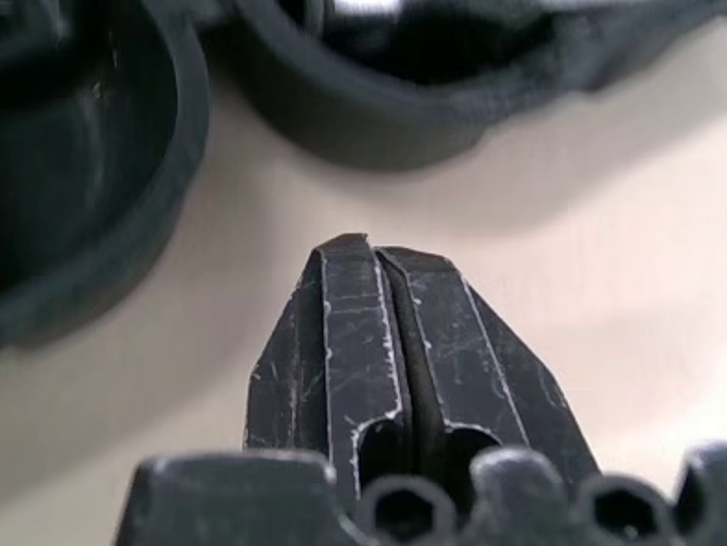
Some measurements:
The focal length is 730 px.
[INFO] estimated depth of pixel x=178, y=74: 9.6 cm
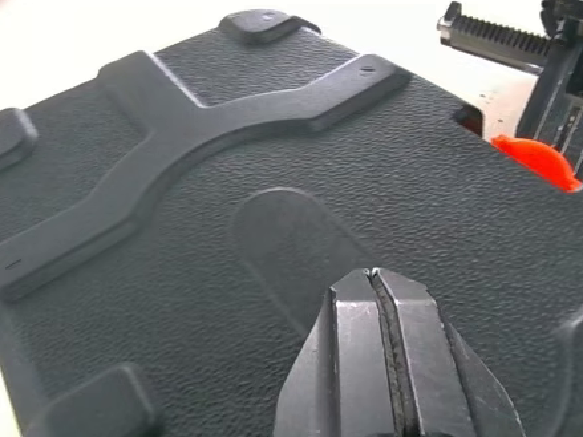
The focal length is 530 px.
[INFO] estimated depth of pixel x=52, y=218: 14.1 cm
